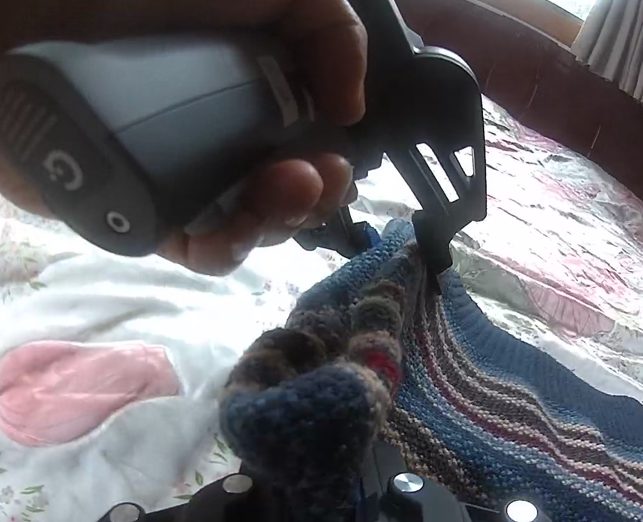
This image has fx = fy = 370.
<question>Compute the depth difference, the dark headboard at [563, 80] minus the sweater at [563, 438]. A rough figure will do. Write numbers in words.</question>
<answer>One thousand forty-five millimetres</answer>
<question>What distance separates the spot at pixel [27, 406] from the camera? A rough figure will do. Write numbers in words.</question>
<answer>One hundred twenty-six millimetres</answer>
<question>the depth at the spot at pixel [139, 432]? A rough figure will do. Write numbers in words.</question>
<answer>One hundred forty-three millimetres</answer>
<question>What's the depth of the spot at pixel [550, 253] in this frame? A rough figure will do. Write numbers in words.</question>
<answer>Five hundred thirty-three millimetres</answer>
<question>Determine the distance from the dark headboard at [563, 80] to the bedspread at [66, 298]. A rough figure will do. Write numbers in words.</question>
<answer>One thousand seven hundred ninety-eight millimetres</answer>
